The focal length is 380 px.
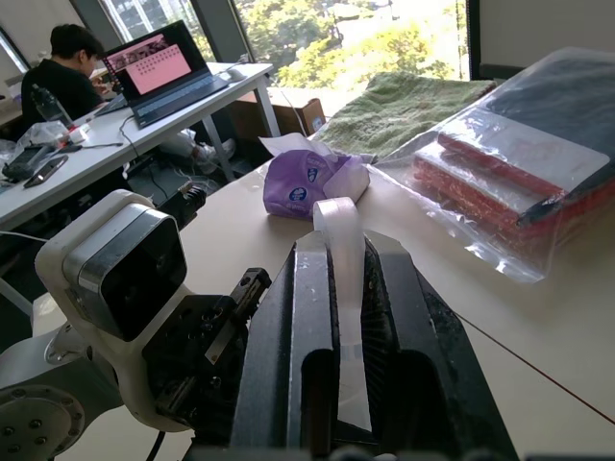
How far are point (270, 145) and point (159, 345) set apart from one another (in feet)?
1.233

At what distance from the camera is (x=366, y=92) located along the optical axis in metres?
0.704

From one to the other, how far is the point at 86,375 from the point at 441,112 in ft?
1.906

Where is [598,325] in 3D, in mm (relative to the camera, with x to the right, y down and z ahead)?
(228, 73, 290)

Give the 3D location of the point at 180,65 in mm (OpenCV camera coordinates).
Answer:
(-459, -624, 1425)

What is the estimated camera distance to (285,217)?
1.731 ft

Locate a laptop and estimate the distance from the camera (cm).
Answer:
(158, 71), 139.8 cm

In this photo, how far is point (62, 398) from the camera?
0.201m

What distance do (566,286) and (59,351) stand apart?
1.233ft

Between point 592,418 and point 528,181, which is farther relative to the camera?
point 528,181

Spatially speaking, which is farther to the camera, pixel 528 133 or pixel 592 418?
pixel 528 133

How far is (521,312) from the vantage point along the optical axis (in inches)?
12.48

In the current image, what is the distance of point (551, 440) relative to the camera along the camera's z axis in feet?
0.804

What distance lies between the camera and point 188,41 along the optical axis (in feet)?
4.665

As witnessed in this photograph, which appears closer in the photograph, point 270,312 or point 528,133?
point 270,312

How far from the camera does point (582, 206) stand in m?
0.348

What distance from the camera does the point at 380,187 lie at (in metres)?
0.514

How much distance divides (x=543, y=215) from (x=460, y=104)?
31.9cm
